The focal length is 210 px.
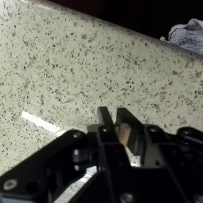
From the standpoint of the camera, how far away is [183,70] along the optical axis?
8.46 inches

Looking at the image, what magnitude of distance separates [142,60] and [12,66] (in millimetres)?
152

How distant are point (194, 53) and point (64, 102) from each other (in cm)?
14.6

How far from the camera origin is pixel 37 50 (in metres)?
0.232

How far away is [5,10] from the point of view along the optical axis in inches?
8.94

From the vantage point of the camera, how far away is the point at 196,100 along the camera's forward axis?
0.220 meters

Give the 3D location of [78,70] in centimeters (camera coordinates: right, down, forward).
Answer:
(-2.6, -3.4, 23.0)

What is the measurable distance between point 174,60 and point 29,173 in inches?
6.99

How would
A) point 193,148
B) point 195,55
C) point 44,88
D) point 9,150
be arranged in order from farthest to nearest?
1. point 9,150
2. point 44,88
3. point 195,55
4. point 193,148

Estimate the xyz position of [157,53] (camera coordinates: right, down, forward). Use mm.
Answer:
(55, -48, 215)

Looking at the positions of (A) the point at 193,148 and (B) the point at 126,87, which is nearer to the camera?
(A) the point at 193,148

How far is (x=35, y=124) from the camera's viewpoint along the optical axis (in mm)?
255

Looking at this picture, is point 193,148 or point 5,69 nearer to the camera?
point 193,148

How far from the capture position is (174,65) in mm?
215

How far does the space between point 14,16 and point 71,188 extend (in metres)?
0.202

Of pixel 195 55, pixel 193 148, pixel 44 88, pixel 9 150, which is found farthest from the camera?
pixel 9 150

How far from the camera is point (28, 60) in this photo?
0.775 ft

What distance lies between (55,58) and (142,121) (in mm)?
119

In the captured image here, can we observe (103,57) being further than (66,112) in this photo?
No

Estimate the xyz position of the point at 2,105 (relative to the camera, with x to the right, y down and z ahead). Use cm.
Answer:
(-12.9, 0.5, 25.7)

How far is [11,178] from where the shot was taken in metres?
0.083

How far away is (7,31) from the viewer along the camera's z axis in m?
0.232
